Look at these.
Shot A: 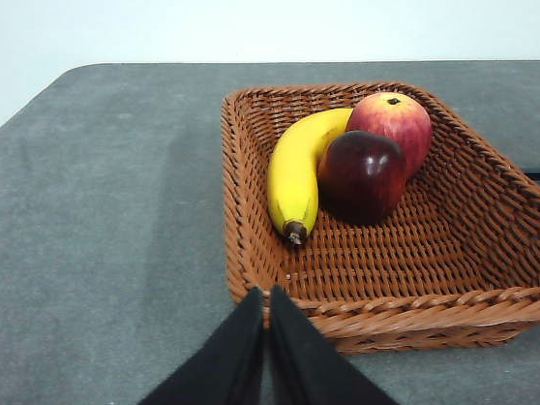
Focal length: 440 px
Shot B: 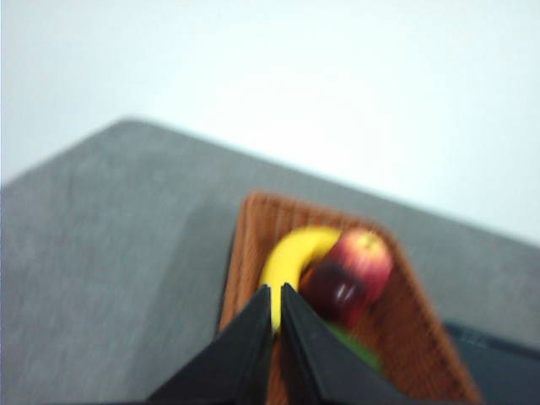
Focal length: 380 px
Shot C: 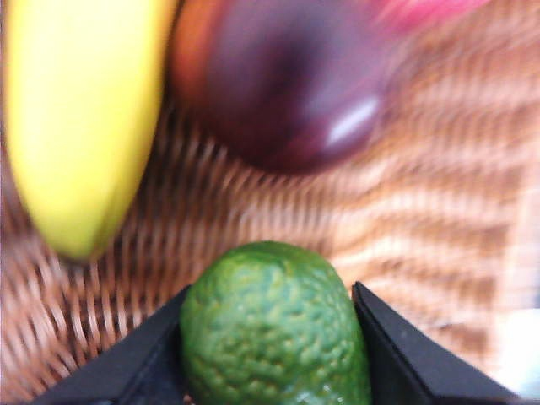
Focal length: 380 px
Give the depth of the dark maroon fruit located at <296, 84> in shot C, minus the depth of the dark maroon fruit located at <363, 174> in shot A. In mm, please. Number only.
-202
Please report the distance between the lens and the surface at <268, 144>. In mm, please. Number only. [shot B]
757
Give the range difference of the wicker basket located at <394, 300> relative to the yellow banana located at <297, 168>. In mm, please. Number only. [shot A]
-121
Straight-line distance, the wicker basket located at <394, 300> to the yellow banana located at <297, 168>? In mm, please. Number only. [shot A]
143
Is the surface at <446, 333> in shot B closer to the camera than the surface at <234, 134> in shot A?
No.
